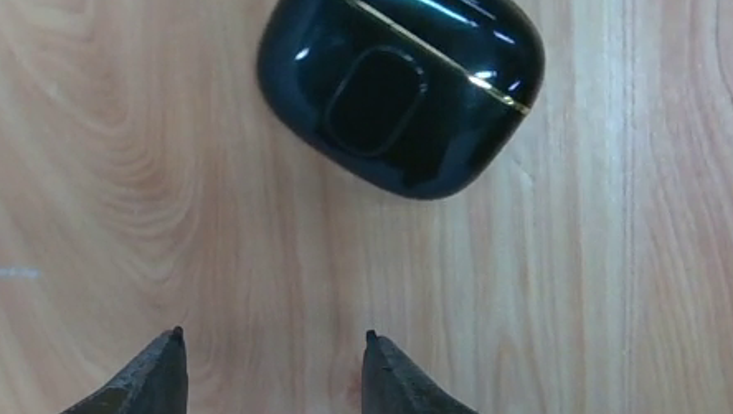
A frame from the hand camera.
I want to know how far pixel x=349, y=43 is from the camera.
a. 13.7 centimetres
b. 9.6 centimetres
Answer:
a
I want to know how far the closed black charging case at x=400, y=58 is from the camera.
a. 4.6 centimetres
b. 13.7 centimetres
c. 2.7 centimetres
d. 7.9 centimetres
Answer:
b
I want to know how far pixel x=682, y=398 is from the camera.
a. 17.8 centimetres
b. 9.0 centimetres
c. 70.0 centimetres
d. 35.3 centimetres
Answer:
a
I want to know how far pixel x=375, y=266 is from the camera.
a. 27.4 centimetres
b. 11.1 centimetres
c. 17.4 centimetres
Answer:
c
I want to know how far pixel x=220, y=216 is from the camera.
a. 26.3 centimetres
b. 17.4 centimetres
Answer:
b
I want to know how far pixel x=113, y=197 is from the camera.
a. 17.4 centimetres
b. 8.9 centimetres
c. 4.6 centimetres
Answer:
a
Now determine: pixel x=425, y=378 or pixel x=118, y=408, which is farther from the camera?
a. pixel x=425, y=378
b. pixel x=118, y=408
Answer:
a
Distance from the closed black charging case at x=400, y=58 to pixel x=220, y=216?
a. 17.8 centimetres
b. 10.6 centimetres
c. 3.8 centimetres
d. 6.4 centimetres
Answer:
d
